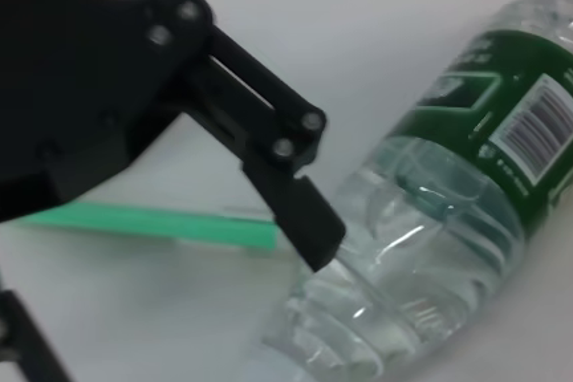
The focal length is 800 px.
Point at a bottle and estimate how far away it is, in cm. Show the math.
Location: (445, 204)
Edges: (367, 158), (503, 279)
Span in the image = √((503 - 367)² + (279 - 158)²) = 182 px
Actual span ≈ 5.7 cm
Depth = focal length × actual span / span in the image = 800 × 5.7 / 182 = 25.1 cm
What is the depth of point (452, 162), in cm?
24.6
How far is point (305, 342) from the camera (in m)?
0.236
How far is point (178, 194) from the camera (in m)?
0.324
